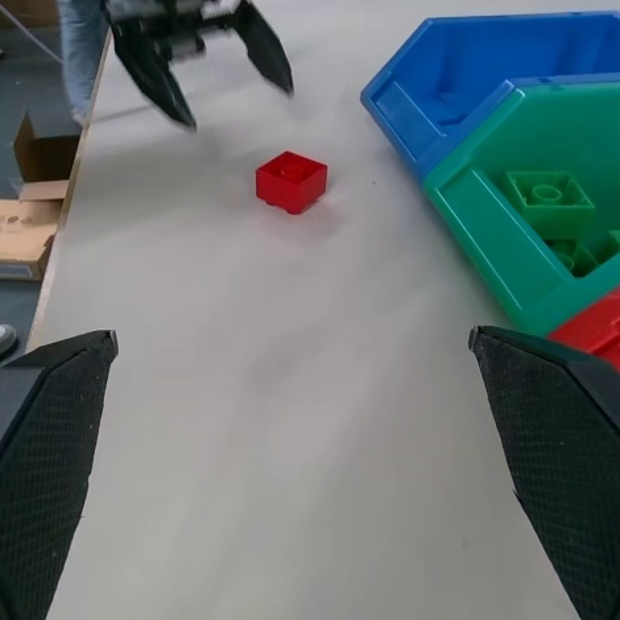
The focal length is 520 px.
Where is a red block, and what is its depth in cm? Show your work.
Location: (289, 181)
Opposite edges: (259, 167), (320, 195)
Apparent size = √((320 - 259)² + (195 - 167)²) = 67 px
Actual size ≈ 3.9 cm
Depth = focal length × actual size / apparent size = 520 × 3.9 / 67 = 30.3 cm
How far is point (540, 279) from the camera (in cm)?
20.6
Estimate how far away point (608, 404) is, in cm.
6.8
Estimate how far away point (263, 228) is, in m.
0.293
